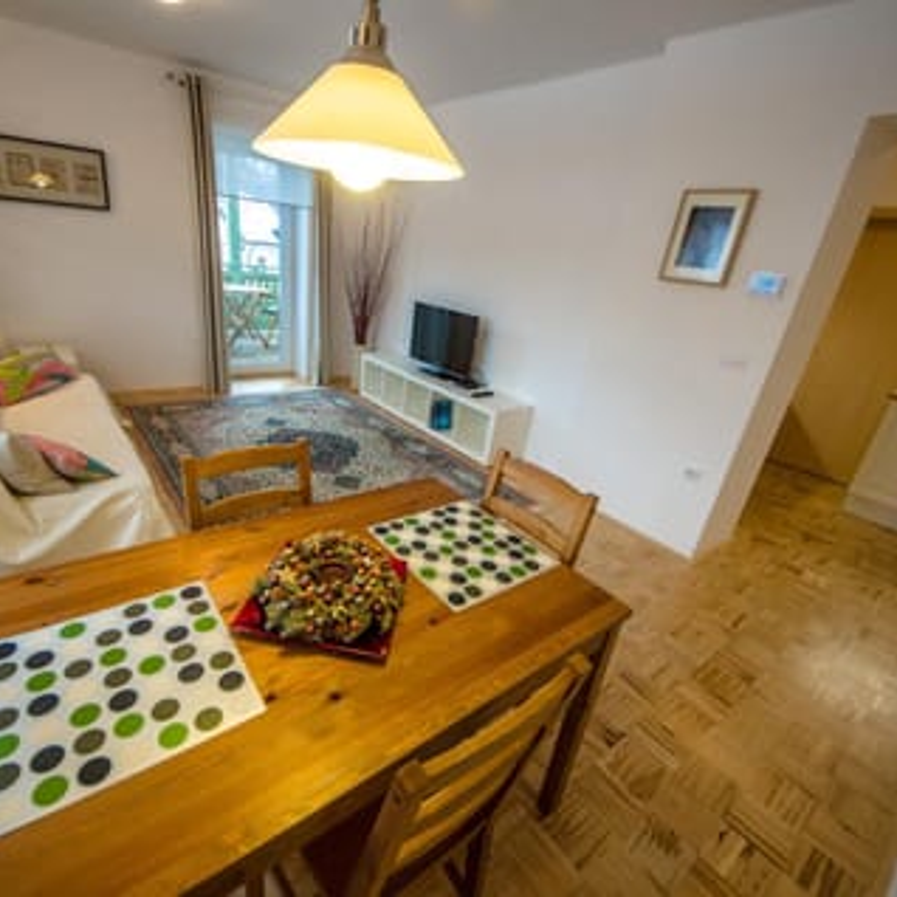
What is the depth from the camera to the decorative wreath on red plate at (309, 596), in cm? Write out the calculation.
Opposite edges: (257, 579), (401, 607)
Real span parallel to the image plane ~ 29.7 cm
Span in the image = sqrt((401 - 257)**2 + (607 - 579)**2) = 147 px
Focal length ~ 480 px
Depth = focal length * real span / span in the image = 480 * 29.7 / 147 = 97.0 cm
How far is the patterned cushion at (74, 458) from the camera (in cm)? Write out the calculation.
Opposite edges: (22, 435), (102, 480)
Real span parallel to the image plane ~ 35.3 cm
Span in the image = sqrt((102 - 22)**2 + (480 - 435)**2) = 92 px
Depth = focal length * real span / span in the image = 480 * 35.3 / 92 = 184.2 cm
